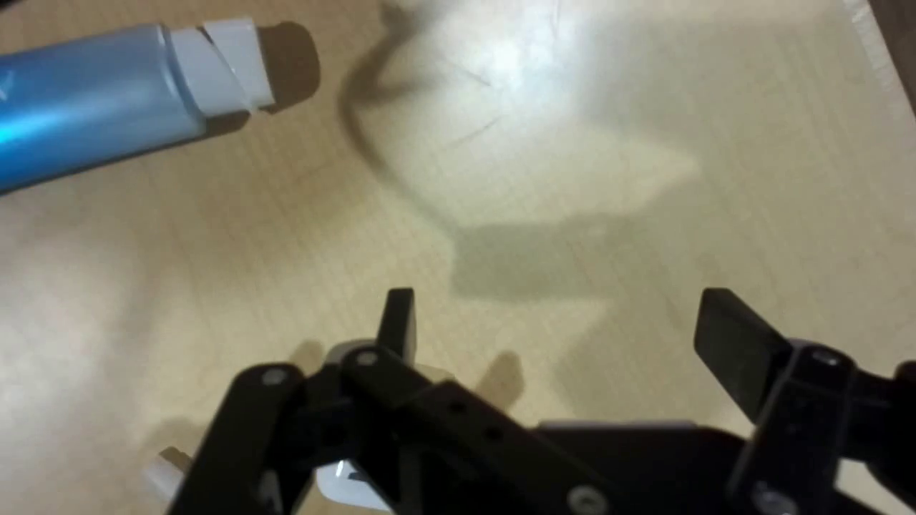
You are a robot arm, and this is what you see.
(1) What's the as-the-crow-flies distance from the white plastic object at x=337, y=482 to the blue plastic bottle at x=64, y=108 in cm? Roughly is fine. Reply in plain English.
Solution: 17 cm
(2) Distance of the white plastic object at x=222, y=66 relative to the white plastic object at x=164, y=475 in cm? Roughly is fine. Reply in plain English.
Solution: That's roughly 16 cm.
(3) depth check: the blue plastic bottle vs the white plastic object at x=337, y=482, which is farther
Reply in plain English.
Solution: That's the white plastic object.
